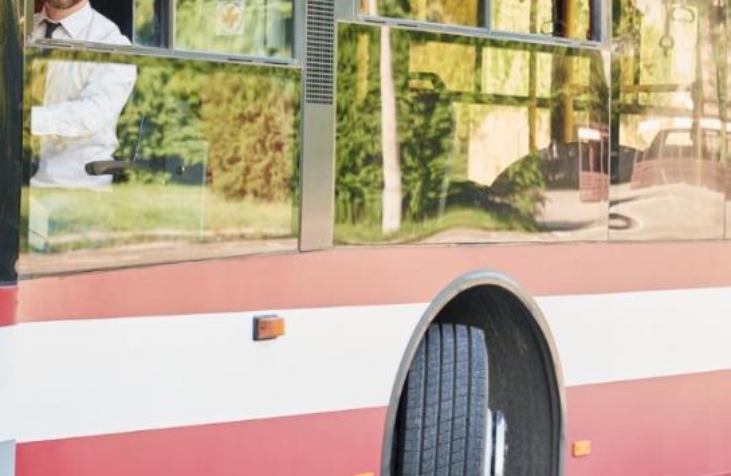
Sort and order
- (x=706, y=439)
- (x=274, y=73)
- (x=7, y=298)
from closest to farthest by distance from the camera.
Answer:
(x=7, y=298) < (x=274, y=73) < (x=706, y=439)

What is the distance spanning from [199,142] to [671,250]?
300cm

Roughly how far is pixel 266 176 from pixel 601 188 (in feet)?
6.78

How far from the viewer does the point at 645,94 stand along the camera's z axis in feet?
28.1

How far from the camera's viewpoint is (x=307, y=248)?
681 centimetres

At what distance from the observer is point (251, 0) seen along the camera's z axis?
661cm

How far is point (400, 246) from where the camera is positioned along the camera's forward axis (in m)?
7.23

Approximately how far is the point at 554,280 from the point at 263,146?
1812 mm

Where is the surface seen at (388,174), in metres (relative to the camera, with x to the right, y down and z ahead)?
(0.08, -0.22, 7.19)

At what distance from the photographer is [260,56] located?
663 centimetres

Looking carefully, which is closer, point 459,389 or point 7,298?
point 7,298

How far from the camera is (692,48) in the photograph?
8903 millimetres

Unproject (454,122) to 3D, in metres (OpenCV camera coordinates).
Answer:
(0.32, -0.42, 7.48)

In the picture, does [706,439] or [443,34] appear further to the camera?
[706,439]

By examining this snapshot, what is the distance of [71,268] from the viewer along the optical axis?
5.88 metres

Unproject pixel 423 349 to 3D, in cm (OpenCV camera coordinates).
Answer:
(21, 40, 746)

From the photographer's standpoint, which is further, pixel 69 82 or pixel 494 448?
pixel 494 448

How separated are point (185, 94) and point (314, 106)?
66 centimetres

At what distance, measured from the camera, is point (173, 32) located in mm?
6281

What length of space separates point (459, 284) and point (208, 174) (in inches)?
55.8

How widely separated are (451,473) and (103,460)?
1775 mm

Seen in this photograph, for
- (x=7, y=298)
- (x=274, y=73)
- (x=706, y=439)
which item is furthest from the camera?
(x=706, y=439)

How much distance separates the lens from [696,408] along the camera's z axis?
8.92 meters
